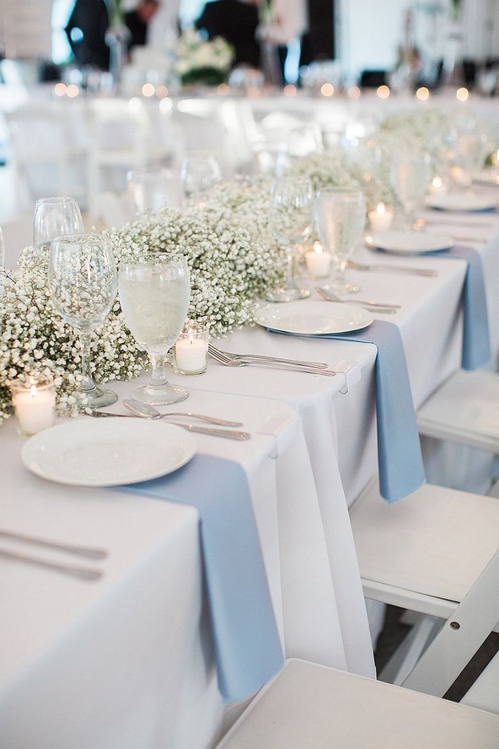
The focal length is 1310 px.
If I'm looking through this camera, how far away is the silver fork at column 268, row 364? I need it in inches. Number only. 73.0
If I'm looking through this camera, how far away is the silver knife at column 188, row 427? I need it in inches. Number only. 63.7
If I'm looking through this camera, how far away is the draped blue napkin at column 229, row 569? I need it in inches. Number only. 57.5
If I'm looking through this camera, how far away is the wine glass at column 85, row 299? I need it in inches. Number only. 64.8
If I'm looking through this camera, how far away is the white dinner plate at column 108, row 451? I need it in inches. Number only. 59.9
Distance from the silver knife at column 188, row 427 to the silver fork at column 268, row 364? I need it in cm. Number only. 27.0
